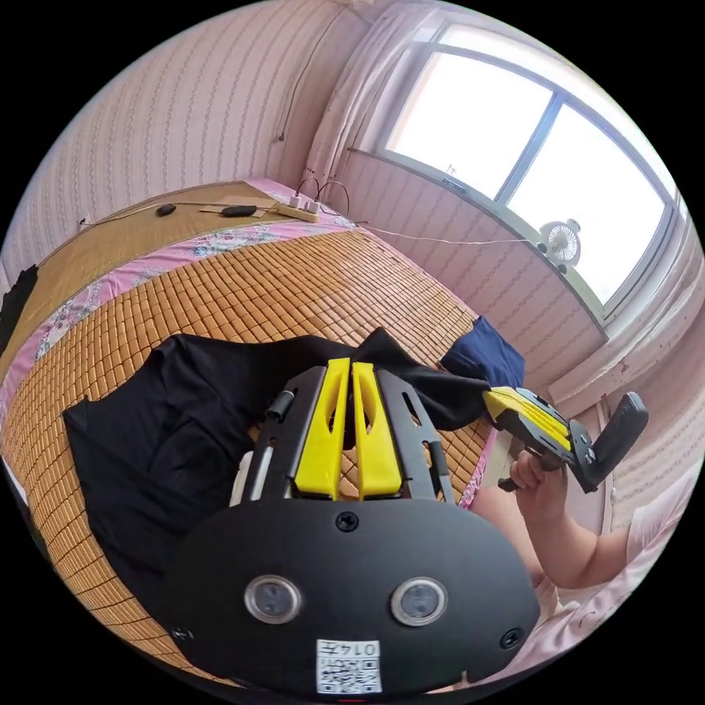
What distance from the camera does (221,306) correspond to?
39.2 centimetres

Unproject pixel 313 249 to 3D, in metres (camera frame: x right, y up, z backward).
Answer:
(-0.148, 0.371, -0.634)

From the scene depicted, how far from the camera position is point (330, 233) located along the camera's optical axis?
0.747 meters

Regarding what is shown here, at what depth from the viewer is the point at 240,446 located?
25.1 cm

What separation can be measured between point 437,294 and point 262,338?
634mm

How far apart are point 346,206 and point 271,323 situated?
5.064 feet

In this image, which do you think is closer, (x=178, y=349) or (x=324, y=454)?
(x=324, y=454)

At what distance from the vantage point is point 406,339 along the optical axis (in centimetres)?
51.8

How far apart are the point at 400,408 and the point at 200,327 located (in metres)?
0.432

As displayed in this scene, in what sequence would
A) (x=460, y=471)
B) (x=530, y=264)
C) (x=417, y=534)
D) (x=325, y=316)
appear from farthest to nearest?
(x=530, y=264) > (x=325, y=316) > (x=460, y=471) > (x=417, y=534)

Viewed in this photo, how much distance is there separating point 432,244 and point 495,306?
1.899 ft

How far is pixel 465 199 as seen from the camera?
2.970 ft

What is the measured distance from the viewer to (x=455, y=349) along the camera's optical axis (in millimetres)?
449

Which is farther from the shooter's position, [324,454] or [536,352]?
[536,352]

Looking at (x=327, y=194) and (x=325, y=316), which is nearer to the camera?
(x=325, y=316)

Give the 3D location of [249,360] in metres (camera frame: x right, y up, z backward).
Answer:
(-0.193, -0.002, -0.343)

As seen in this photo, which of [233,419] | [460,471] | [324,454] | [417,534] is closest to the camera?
[417,534]

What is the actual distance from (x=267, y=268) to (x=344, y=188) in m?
1.387

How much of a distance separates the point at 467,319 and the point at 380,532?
0.806 metres

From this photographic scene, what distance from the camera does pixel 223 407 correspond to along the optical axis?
0.272m

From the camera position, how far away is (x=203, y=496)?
0.634 feet

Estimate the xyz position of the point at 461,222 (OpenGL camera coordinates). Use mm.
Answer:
(641, 836, -1002)

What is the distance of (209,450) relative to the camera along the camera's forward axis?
0.231 metres
